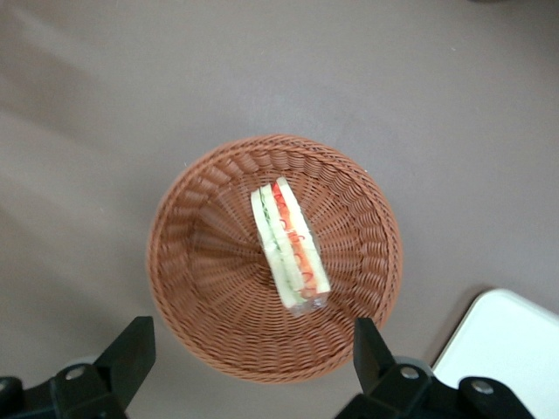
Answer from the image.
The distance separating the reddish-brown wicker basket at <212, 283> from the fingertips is 285 mm.
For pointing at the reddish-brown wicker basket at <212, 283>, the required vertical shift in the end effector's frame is down.
